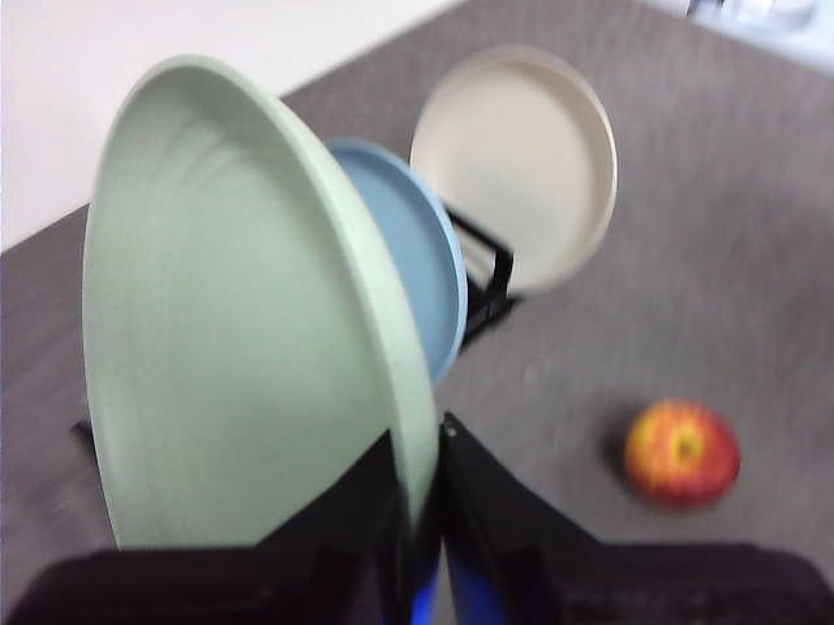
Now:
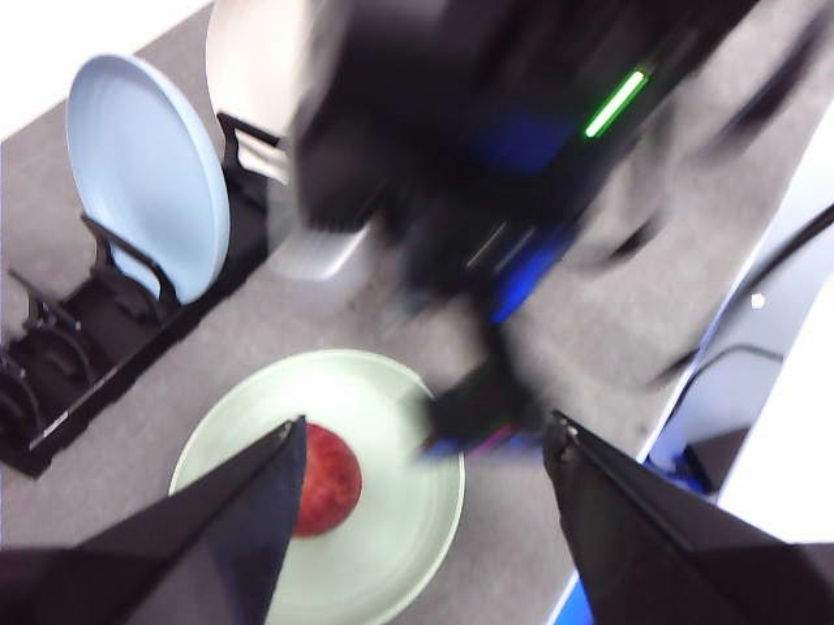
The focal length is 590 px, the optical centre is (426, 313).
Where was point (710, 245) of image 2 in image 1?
out of view
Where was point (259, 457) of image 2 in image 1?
on the gripper
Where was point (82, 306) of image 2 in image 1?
hidden
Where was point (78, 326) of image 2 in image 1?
hidden
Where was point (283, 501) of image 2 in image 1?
on the gripper
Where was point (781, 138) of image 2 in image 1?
out of view
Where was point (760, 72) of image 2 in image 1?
out of view
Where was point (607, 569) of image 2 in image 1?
on the gripper
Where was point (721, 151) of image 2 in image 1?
out of view
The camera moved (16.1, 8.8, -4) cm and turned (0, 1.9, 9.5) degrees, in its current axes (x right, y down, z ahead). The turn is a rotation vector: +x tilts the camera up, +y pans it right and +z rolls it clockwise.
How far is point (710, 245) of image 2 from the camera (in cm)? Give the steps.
In image 1: out of view, so can't triangulate
Depth by eye ≈ 49.9 cm
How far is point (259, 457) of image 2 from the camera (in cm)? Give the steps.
In image 1: it moves with the camera, so can't triangulate
Depth by eye ≈ 9.3 cm
